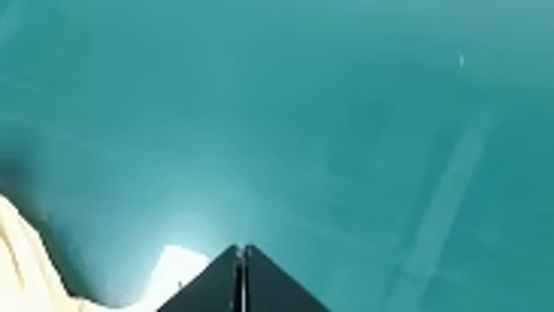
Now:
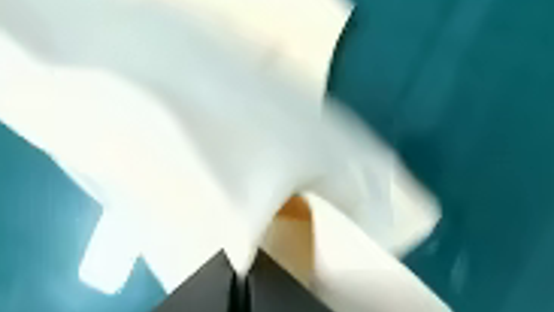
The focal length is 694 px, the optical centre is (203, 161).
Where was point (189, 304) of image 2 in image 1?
on the gripper
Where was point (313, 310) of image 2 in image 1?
on the gripper
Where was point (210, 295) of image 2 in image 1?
on the gripper
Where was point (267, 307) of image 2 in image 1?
on the gripper
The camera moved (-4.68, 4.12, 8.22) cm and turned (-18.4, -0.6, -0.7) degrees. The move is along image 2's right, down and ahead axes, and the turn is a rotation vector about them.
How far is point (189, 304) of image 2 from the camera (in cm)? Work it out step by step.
In image 1: it moves with the camera, so can't triangulate
Depth ~ 13.1 cm
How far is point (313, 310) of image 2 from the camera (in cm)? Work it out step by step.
In image 1: it moves with the camera, so can't triangulate
Depth ~ 12.9 cm
